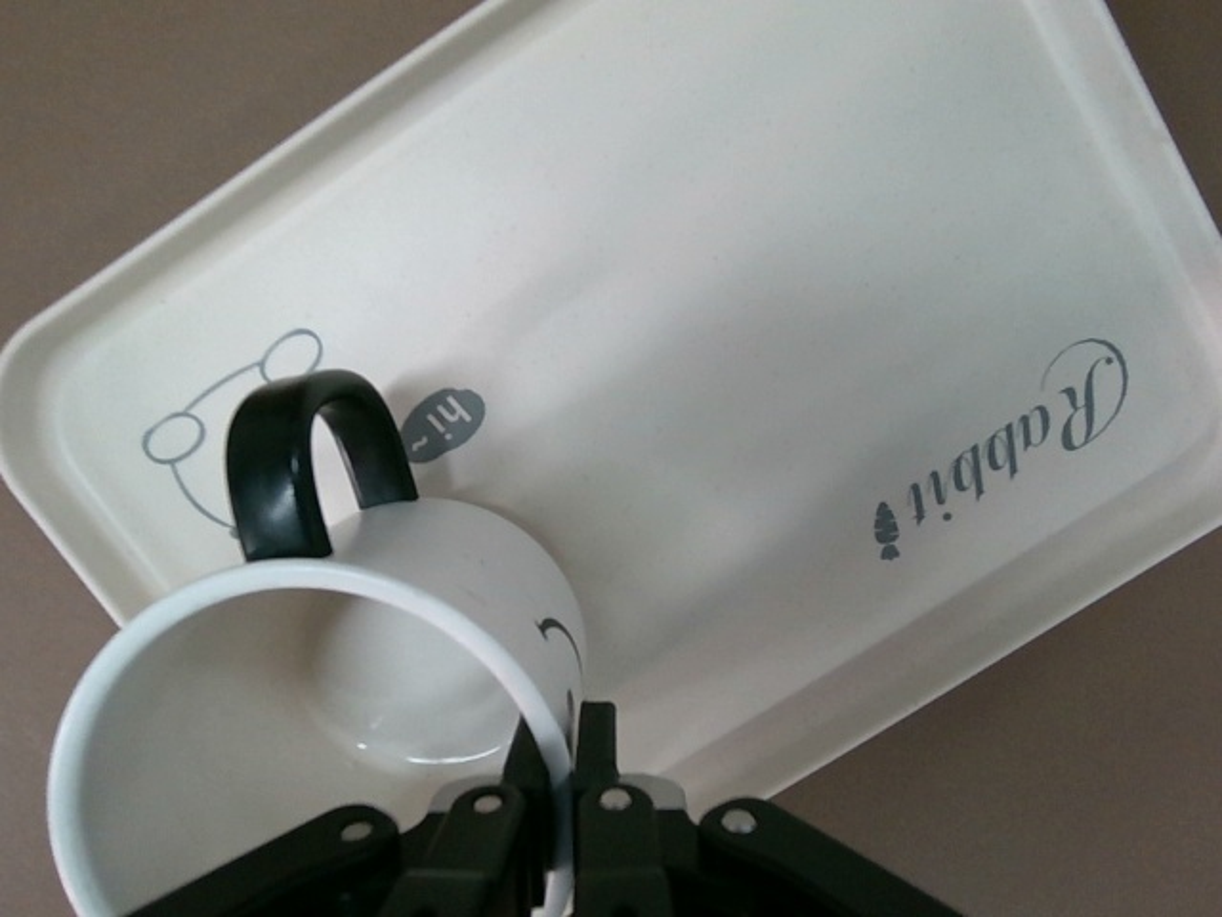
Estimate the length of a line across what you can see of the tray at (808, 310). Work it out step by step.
Real size ≈ 22.7 cm
Edges: (432, 43), (859, 740)
Size in the image = √((859 − 432)² + (740 − 43)²) = 817 px
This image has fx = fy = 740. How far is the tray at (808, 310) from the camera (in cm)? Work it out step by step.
Distance from the camera = focal length × real size / size in the image = 740 × 22.7 / 817 = 20.6 cm
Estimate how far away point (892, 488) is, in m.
0.21
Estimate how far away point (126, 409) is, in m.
0.21
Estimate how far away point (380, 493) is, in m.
0.17
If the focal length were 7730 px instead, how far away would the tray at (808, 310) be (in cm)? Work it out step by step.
Distance from the camera = focal length × real size / size in the image = 7730 × 22.7 / 817 = 214.8 cm
